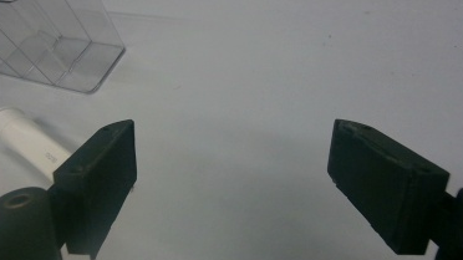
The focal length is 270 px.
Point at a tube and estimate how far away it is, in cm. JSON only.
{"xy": [21, 138], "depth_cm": 18.1}
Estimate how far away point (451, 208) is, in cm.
6.3
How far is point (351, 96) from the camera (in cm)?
18.2
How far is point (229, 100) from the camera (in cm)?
19.7
